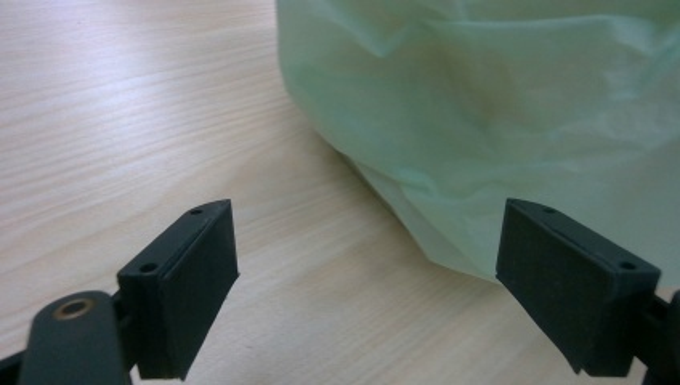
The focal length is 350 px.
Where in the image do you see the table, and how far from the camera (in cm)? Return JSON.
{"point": [121, 103], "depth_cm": 21}
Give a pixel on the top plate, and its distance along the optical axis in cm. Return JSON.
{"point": null, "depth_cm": null}
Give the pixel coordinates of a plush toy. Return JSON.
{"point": null}
